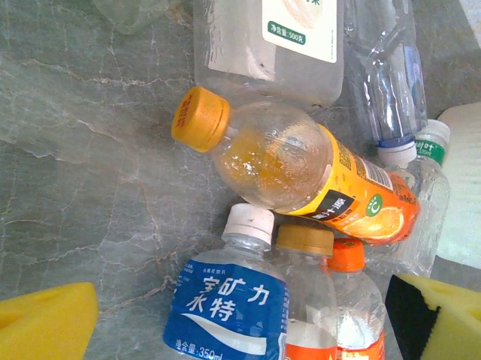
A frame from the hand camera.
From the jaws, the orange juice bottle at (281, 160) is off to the right as seen in the photo.
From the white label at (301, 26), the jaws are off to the left as seen in the photo.
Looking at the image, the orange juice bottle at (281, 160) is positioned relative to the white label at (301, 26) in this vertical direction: down.
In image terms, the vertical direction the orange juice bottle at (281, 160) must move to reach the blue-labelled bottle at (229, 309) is down.
